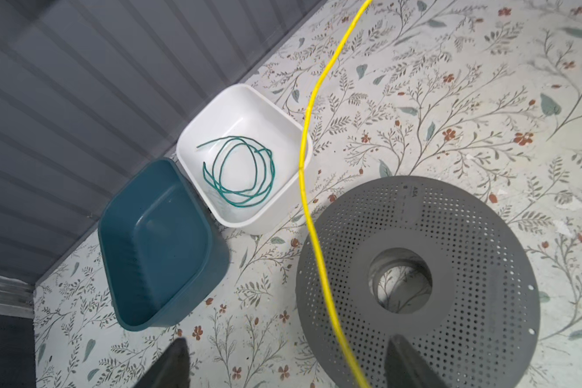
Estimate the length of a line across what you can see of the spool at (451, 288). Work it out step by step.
Real size ≈ 15.7 cm
Opposite edges: (342, 323), (529, 264)
Apparent size = √((529 − 342)² + (323 − 264)²) = 196 px
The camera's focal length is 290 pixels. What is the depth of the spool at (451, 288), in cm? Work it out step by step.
Depth = focal length × real size / apparent size = 290 × 15.7 / 196 = 23.2 cm
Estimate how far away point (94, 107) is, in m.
0.52
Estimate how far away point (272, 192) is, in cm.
44.9
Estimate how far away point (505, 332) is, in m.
0.22
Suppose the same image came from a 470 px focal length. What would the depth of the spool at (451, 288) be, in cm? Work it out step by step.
Depth = focal length × real size / apparent size = 470 × 15.7 / 196 = 37.6 cm
